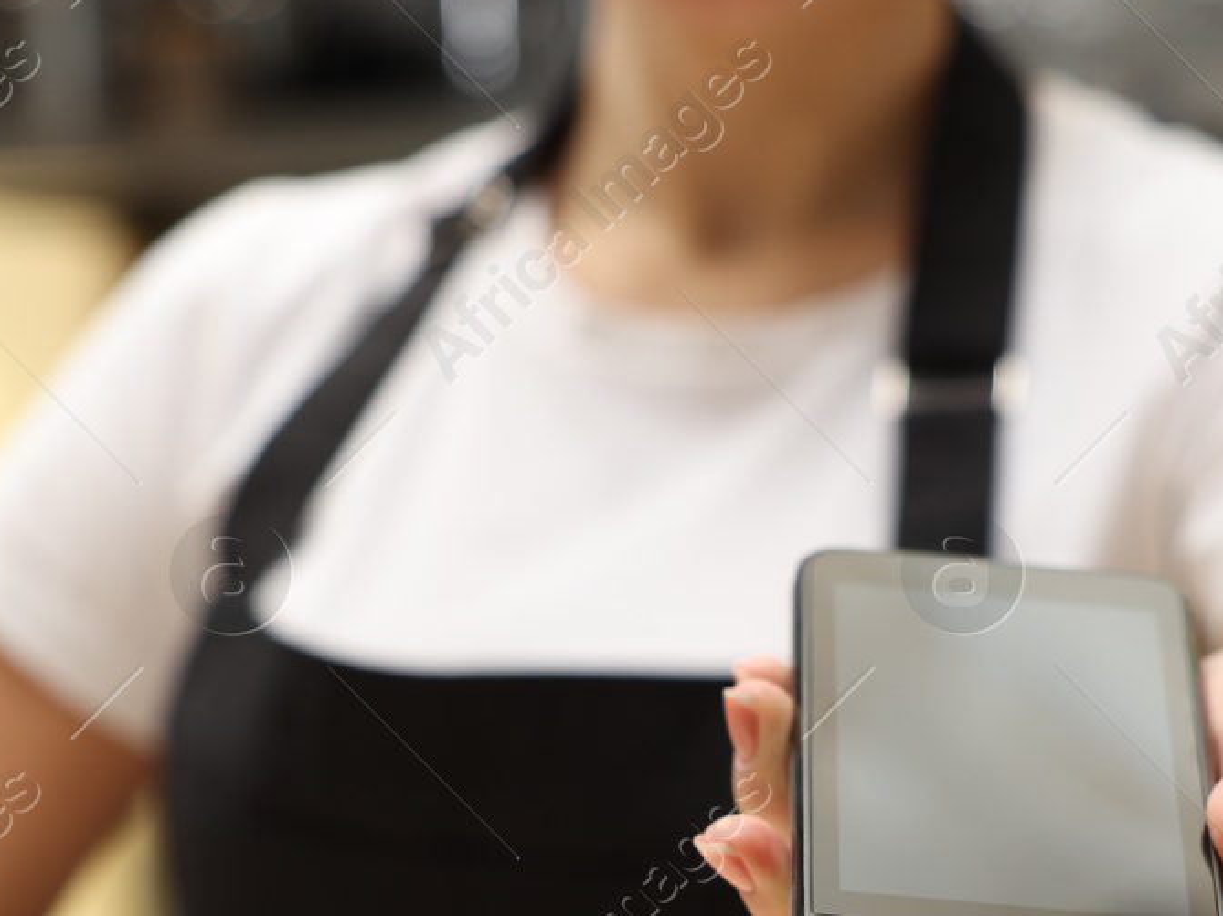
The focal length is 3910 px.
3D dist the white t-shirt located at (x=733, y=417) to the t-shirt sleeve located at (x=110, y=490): 8 inches.
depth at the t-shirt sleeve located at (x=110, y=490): 47 inches.
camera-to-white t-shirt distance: 44 inches.
